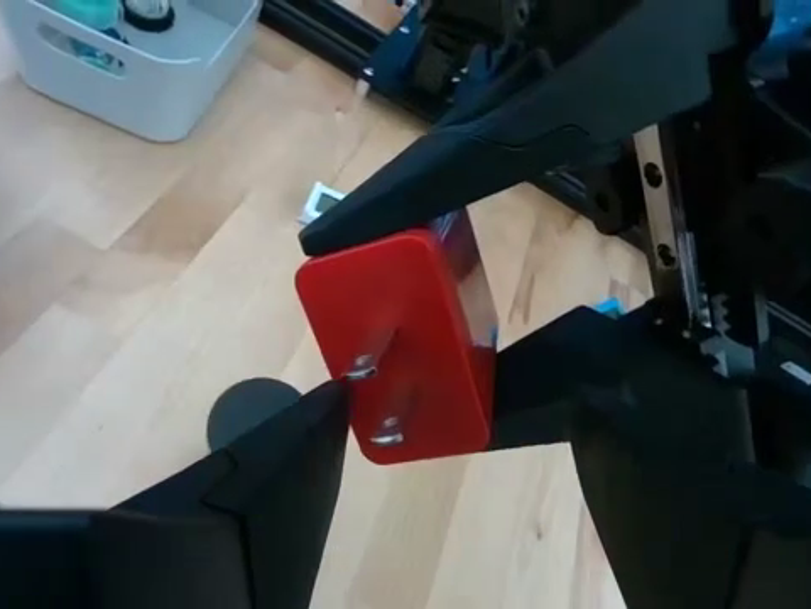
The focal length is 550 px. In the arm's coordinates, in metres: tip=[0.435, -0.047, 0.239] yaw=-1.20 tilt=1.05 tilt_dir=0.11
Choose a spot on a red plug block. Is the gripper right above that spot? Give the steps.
Red plug block: at (394, 295)
Spot straight below the gripper: (455, 405)
Error right in the picture ≈ -0.019 m
Error up in the picture ≈ 0.013 m
Picture right, in the arm's axes = (cos(yaw), sin(yaw)) = (cos(-1.20), sin(-1.20)) = (0.362, -0.932)
Picture up, in the arm's axes = (-sin(yaw), cos(yaw)) = (0.932, 0.362)
Move = error right × picture right + error up × picture up = -0.019 × (0.362, -0.932) + 0.013 × (0.932, 0.362) = (0.005, 0.022) m
New position = tip + move = (0.435, -0.047) + (0.005, 0.022) = (0.440, -0.025) m
Distance to move = √(0.005² + 0.022²) = 0.023 m
Lined up (within 0.02 m)? 0.023 ≥ 0.02, so no
